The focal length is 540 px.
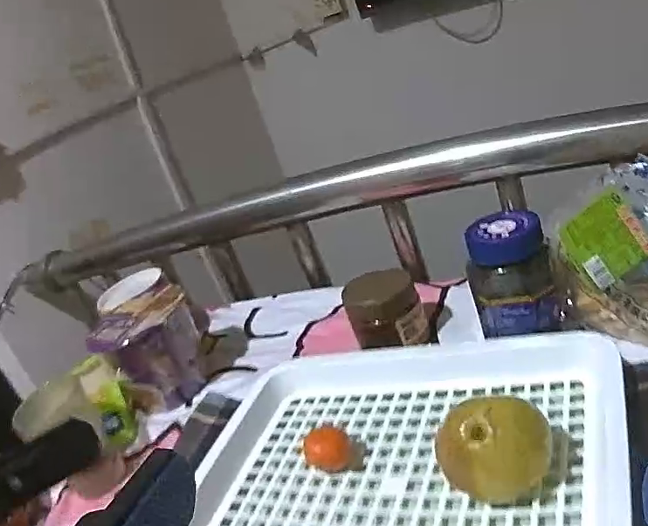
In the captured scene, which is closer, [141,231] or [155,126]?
[141,231]

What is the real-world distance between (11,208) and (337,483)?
0.998 metres

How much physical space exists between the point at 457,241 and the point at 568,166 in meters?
1.239

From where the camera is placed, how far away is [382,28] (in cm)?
156.8

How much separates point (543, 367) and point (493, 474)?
0.145 m

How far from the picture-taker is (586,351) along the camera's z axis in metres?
0.367

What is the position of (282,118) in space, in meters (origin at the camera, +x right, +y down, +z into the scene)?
(-0.157, -0.514, 1.868)

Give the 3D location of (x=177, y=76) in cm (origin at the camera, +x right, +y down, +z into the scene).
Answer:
(-45.7, -56.4, 152.6)

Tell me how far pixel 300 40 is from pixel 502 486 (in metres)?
1.676

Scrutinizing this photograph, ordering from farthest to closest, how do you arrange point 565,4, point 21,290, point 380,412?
point 565,4
point 21,290
point 380,412

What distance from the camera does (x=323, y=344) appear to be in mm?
597

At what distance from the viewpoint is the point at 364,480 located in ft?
1.199

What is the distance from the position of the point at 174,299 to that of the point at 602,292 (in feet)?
1.441

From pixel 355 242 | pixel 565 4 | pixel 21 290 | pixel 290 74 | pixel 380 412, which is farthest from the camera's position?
pixel 355 242

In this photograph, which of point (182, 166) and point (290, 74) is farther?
point (290, 74)

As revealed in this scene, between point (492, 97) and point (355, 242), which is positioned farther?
point (355, 242)

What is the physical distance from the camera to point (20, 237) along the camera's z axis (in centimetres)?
104.5

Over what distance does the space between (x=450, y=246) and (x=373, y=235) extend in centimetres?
27.9

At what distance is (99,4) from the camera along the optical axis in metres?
1.264

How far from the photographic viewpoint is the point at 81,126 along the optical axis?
121.3cm

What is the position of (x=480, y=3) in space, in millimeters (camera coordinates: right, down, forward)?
(432, -778, 1406)

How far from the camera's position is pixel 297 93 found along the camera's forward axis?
5.895 feet

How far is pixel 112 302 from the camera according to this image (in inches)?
26.44
